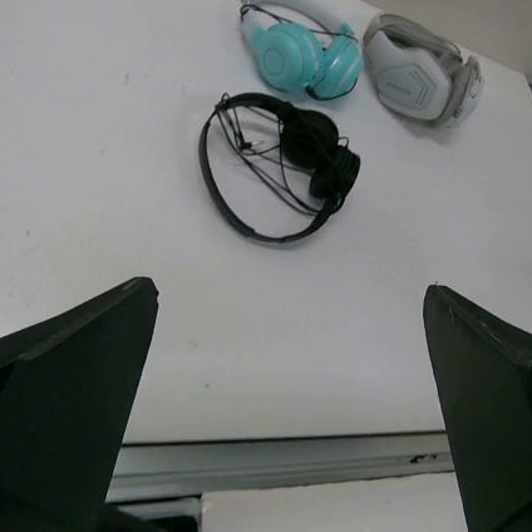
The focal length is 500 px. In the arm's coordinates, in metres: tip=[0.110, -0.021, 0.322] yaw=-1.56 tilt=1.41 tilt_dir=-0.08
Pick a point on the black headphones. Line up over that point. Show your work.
Black headphones: pixel (311, 148)
Spot straight below the gripper: (108, 422)
Gap right in the image ~ 0.162 m
Gap up in the image ~ 0.310 m
Image right, in the arm's axes = (cos(yaw), sin(yaw)) = (cos(-1.56), sin(-1.56)) = (0.011, -1.000)
Image up, in the arm's axes = (-sin(yaw), cos(yaw)) = (1.000, 0.011)
Move = gap right * image right + gap up * image up = 0.162 * (0.011, -1.000) + 0.310 * (1.000, 0.011) = (0.312, -0.159) m
New position = tip + move = (0.110, -0.021) + (0.312, -0.159) = (0.422, -0.180) m
Distance to move = sqrt(0.312**2 + (-0.159)**2) = 0.350 m
Already lined up (within 0.02 m)? 0.350 >= 0.02, so no
